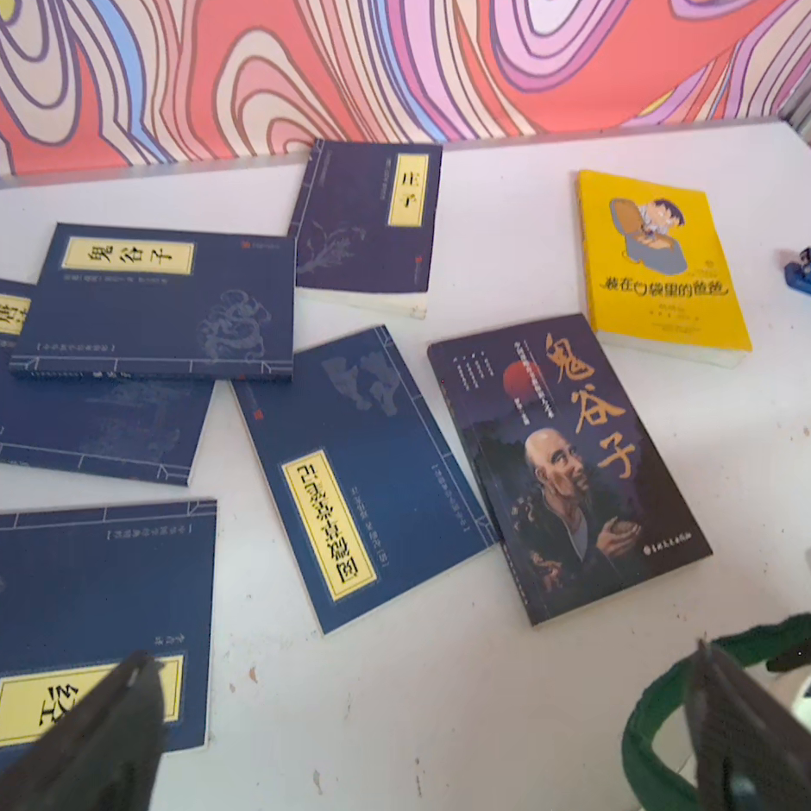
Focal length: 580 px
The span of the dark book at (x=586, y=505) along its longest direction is 0.212 meters.
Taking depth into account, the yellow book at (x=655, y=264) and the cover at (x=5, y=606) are 0.569 meters apart.
